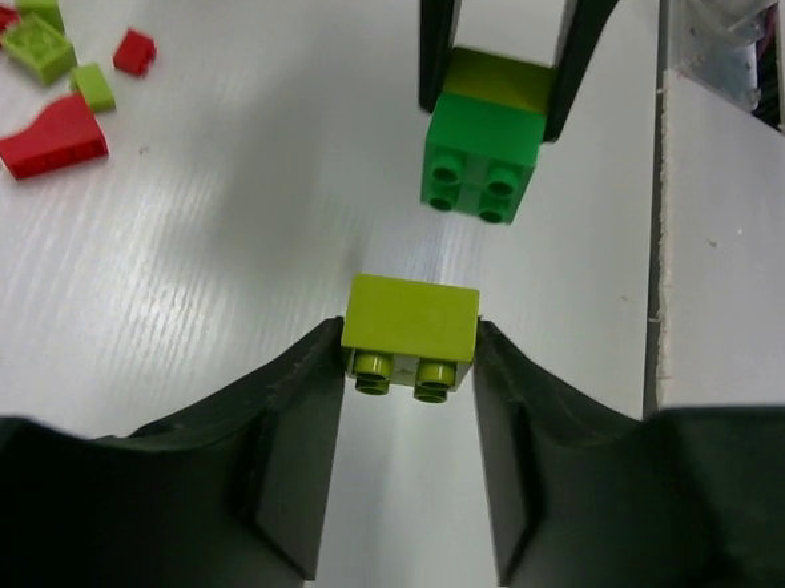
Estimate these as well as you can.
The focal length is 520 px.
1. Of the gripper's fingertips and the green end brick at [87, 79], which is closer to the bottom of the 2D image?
The gripper's fingertips.
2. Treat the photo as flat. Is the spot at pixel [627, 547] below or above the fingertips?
Below.
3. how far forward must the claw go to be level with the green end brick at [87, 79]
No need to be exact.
About 4 in.
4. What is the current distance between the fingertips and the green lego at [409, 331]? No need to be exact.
About 1 in.
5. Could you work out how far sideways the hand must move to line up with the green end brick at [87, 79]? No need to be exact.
Left 5 in.
